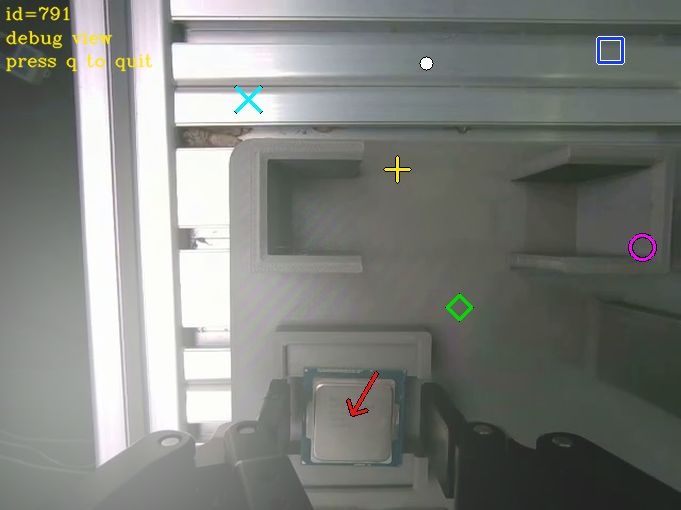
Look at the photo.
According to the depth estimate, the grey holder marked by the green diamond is 0.164 meters from the camera.
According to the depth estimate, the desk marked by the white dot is 0.166 meters from the camera.
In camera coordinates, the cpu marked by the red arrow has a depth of 0.153 meters.
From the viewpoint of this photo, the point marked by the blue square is 0.168 meters away.
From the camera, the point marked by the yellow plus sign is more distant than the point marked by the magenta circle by 0.029 meters.
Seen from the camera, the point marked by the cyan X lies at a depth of 0.164 meters.
